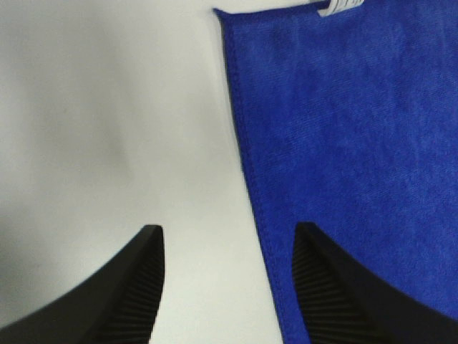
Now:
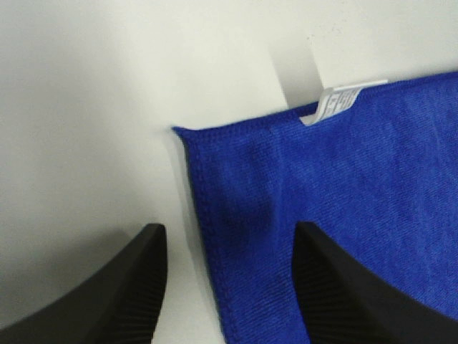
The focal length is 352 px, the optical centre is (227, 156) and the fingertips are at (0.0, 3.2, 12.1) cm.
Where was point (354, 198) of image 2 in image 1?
[357, 86]
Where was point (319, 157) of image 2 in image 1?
[331, 47]
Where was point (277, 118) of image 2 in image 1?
[298, 9]
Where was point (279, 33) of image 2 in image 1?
out of view
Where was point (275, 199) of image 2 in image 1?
[290, 76]
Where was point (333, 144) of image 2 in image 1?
[345, 38]
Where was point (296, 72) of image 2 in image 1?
out of view
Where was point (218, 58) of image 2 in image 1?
out of view
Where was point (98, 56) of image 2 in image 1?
out of view
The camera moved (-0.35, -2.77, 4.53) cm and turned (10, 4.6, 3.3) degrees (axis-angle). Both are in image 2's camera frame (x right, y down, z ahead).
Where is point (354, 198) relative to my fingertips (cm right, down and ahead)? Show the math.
Match in image 1: (357, 86)
Lens distortion: small
Without the rotation = (357, 86) rotated by (-10, -4.6, -3.3) degrees = (321, 143)
Parallax in y = 143 - 198 = -55 px
Pixels from centre = 143 - 156 = -13 px
Depth = (focal length × move down - pixels from centre × move ahead) / parallax = (352 × (-2.77) - (-13) × 4.53) / (-55) = (-975.04 - (-58.89)) / (-55) = -916.15 / (-55) = 16.7 cm
Right of the camera = (x - centre x) × depth / focal length = (354 - 227) × 16.7 / 352 = 6.0 cm
Down from the camera = (y - centre y) × depth / focal length = (198 - 156) × 16.7 / 352 = 2.0 cm
Offset = (right, down, depth) - fingertips = (6.0, 2.0, 16.7) - (0.0, 3.2, 12.1) = (6.0, -1.2, 4.6) cm
Would the fingertips close on that exact spot? no
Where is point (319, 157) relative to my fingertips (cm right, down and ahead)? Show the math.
Match in image 1: (331, 47)
Lens distortion: small
Without the rotation = (331, 47) rotated by (-10, -4.6, -3.3) degrees = (293, 108)
Parallax in y = 108 - 157 = -49 px
Pixels from centre = 108 - 156 = -48 px
Depth = (focal length × move down - pixels from centre × move ahead) / parallax = (352 × (-2.77) - (-48) × 4.53) / (-49) = (-975.04 - (-217.44)) / (-49) = -757.6 / (-49) = 15.5 cm
Right of the camera = (x - centre x) × depth / focal length = (319 - 227) × 15.5 / 352 = 4.1 cm
Down from the camera = (y - centre y) × depth / focal length = (157 - 156) × 15.5 / 352 = 0.0 cm
Offset = (right, down, depth) - fingertips = (4.1, 0.0, 15.5) - (0.0, 3.2, 12.1) = (4.1, -3.2, 3.4) cm
Would the fingertips close on that exact spot? no
